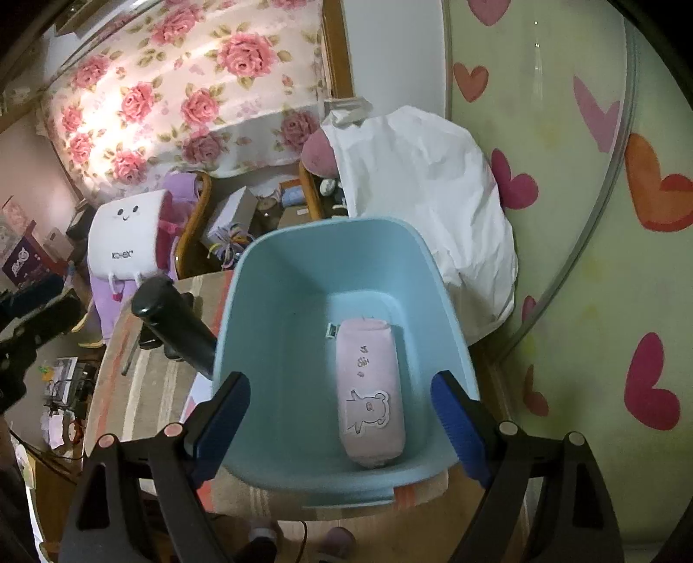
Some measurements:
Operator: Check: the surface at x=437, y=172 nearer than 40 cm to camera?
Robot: No
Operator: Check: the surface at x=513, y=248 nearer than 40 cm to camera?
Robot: No
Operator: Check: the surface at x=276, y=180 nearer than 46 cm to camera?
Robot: No
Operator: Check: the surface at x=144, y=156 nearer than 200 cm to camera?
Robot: Yes
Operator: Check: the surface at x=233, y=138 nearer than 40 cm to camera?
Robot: No
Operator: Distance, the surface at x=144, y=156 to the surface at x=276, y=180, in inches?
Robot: Around 24.8 in
